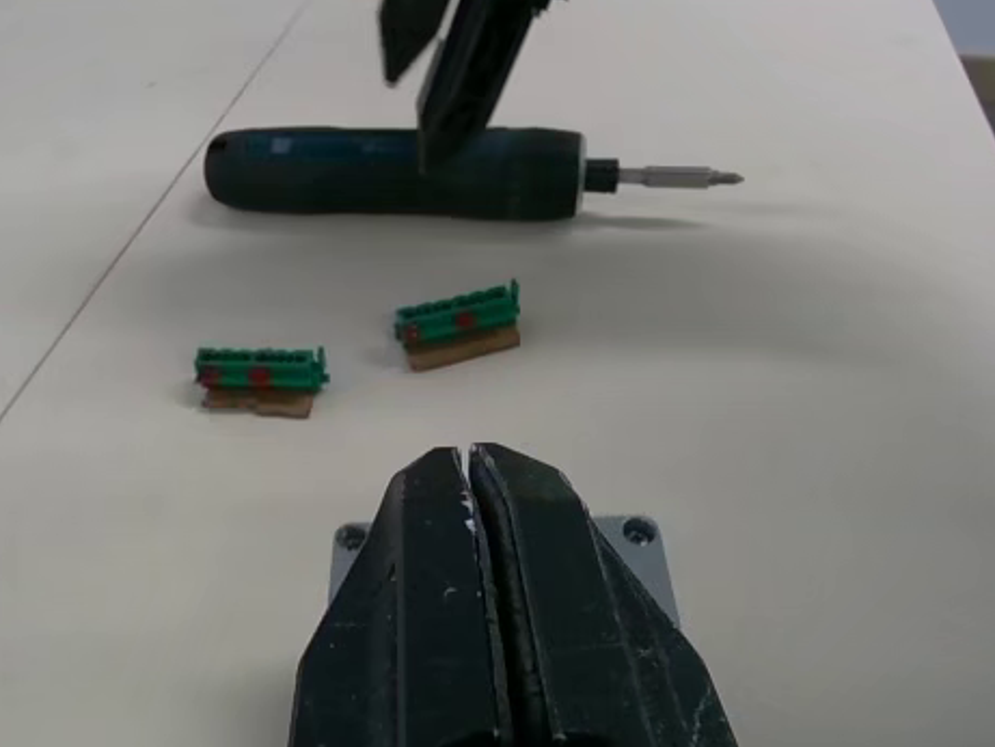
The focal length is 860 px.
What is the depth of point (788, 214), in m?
0.345
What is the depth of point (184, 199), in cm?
39.3
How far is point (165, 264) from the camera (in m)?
0.358
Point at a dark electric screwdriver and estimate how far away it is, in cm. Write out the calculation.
Location: (519, 171)
Endpoints: (206, 173), (732, 173)
Span in pixels = 732 - 206 = 526 px
True span ~ 21.6 cm
Distance from the camera = focal length * true span / span in pixels = 860 * 21.6 / 526 = 35.3 cm
